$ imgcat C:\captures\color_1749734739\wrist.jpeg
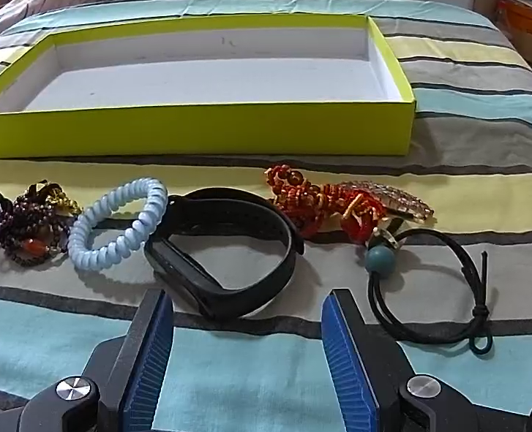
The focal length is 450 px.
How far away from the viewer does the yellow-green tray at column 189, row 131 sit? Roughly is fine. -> 239 mm.
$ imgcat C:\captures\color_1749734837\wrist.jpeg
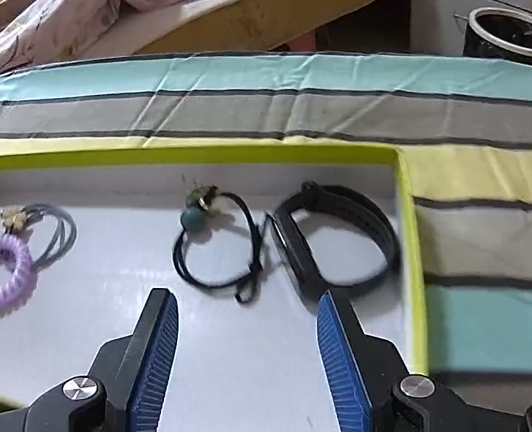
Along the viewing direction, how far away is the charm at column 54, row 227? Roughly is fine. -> 256 mm.
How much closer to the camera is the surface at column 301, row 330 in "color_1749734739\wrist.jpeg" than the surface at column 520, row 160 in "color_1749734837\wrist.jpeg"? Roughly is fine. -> 79 mm.
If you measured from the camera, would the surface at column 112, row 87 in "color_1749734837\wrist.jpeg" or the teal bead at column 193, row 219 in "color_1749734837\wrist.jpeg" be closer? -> The teal bead at column 193, row 219 in "color_1749734837\wrist.jpeg".
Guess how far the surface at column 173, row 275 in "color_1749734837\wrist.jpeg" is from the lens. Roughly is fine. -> 222 mm.
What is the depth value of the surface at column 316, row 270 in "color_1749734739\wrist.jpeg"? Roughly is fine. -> 190 mm.
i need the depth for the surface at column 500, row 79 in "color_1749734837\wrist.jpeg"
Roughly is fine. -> 302 mm.
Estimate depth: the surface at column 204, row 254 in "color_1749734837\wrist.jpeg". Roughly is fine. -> 229 mm.
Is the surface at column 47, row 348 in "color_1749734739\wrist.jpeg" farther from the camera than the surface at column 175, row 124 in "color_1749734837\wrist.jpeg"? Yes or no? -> No.
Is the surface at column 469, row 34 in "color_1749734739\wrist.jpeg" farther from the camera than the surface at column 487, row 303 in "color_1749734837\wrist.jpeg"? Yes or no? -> Yes.
